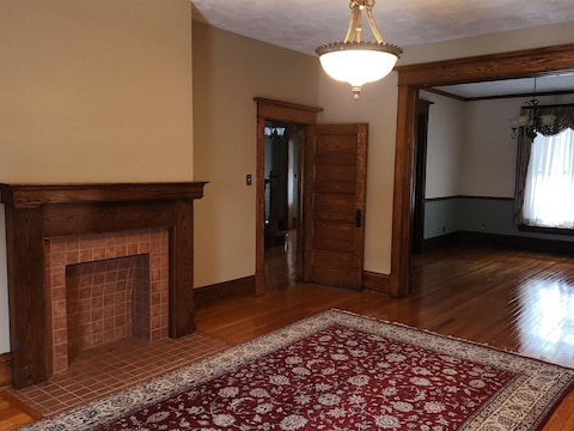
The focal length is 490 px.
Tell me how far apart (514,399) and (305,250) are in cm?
343

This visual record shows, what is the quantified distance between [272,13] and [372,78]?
6.22 feet

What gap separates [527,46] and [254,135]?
282 cm

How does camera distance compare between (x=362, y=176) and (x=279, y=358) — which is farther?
(x=362, y=176)

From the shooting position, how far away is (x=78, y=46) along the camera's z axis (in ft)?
11.1

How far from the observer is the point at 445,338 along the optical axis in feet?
13.5

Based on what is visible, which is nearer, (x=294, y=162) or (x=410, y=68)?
(x=410, y=68)

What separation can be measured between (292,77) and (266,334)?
3.06 metres

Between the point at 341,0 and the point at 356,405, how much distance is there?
10.00 feet

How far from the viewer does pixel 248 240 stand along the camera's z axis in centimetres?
541

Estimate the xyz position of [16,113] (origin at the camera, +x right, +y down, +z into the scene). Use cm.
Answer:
(-170, -64, 311)

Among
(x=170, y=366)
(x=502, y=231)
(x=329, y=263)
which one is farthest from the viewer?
(x=502, y=231)

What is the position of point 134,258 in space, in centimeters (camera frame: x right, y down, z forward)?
(-123, 34, 400)

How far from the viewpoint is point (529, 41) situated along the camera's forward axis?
4.51 metres

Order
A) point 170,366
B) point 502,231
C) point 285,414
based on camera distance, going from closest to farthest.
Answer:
point 285,414 → point 170,366 → point 502,231

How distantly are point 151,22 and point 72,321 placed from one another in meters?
2.34

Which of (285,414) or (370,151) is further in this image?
(370,151)

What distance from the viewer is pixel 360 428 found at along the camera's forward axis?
266 centimetres

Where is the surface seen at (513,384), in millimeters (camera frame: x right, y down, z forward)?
(1506, 1124, 3212)

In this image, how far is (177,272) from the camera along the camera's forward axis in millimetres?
4065

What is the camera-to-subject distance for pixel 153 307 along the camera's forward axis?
3.98m

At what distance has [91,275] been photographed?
3.78 meters

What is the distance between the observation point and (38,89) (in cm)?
320
